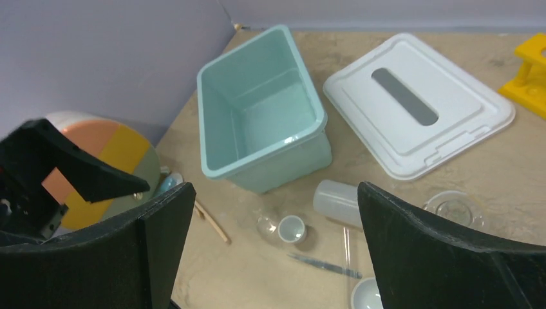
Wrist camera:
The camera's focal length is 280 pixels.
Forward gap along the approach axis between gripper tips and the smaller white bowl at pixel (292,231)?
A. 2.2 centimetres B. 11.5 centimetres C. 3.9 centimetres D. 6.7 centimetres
B.
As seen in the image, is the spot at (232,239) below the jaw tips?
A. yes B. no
A.
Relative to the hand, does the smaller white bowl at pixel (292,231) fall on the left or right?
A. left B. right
B.
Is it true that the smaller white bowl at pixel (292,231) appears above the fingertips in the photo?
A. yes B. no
B.
